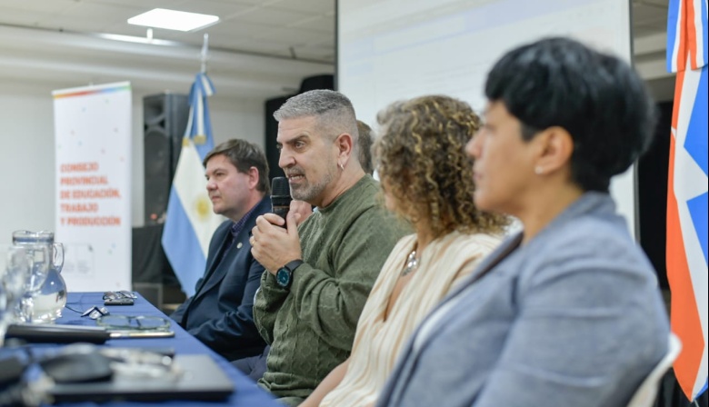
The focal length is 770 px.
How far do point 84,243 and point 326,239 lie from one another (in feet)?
13.8

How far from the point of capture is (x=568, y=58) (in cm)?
96

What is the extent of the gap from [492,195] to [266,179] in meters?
2.40

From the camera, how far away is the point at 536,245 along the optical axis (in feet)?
3.18

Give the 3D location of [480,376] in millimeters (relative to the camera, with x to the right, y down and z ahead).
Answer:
(160, 220, 977)

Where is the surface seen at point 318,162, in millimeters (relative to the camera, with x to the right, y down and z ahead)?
(-96, -111, 2062)

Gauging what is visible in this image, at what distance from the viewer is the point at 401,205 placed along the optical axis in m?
1.48

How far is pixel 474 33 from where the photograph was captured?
3.74 meters

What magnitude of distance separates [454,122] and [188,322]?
66.4 inches

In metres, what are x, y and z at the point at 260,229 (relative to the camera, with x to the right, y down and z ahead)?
(-0.23, 0.06, 1.92)

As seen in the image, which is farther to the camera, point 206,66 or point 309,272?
point 206,66

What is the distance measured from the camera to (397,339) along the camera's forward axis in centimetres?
138

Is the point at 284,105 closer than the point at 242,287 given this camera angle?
Yes

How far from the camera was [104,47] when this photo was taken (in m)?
6.45

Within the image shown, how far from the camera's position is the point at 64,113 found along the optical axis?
5863 mm

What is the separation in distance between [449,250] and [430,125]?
0.25 meters

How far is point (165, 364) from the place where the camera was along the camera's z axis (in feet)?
3.44

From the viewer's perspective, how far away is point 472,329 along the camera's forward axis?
0.97 m

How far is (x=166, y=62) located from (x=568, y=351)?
21.9 feet

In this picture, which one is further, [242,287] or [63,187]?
[63,187]

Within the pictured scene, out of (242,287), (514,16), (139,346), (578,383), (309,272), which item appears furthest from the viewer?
(514,16)

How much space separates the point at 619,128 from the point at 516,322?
0.28m

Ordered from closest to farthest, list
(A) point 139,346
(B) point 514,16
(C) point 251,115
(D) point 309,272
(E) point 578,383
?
(E) point 578,383
(A) point 139,346
(D) point 309,272
(B) point 514,16
(C) point 251,115
